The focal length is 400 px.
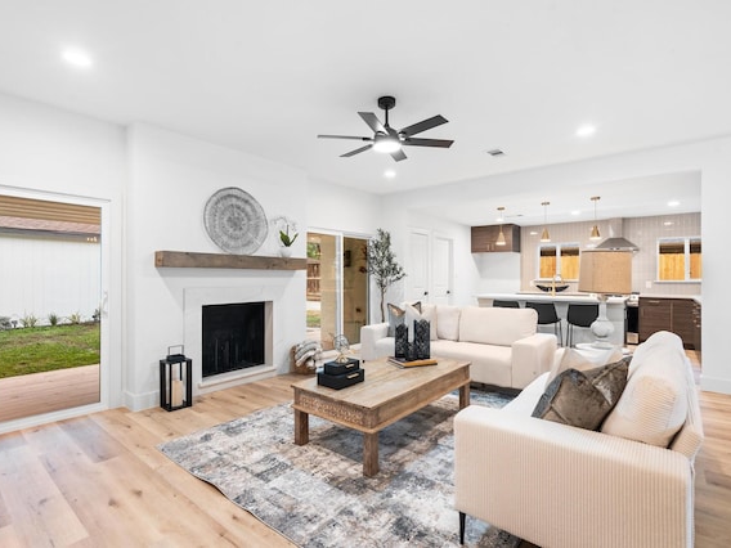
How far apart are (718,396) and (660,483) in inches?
149

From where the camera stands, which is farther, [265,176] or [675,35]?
[265,176]

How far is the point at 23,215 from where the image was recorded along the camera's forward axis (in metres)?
3.32

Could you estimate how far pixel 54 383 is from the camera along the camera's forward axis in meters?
4.06

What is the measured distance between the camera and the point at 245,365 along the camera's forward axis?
4.81 metres

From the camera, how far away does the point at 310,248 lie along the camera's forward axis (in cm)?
600

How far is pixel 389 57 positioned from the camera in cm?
267

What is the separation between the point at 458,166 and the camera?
17.2ft

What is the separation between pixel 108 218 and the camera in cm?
371

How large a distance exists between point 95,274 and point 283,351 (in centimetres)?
224

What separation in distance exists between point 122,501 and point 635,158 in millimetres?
5654

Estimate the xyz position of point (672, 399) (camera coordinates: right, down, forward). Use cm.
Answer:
(112, 46, 148)

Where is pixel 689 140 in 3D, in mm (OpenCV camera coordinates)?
(3375, -1391, 4252)

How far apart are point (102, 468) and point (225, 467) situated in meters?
0.81

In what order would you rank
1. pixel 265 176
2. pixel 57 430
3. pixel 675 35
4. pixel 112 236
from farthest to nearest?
pixel 265 176
pixel 112 236
pixel 57 430
pixel 675 35

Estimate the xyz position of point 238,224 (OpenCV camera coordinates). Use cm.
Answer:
(-145, -57, 452)

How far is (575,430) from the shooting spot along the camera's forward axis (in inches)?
65.2

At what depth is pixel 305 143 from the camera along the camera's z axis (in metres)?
4.32

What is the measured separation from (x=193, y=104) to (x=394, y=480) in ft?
10.8

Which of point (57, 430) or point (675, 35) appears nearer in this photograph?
point (675, 35)

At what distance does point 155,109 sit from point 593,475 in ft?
13.0

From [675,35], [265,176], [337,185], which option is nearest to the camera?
[675,35]

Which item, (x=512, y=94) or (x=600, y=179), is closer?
(x=512, y=94)
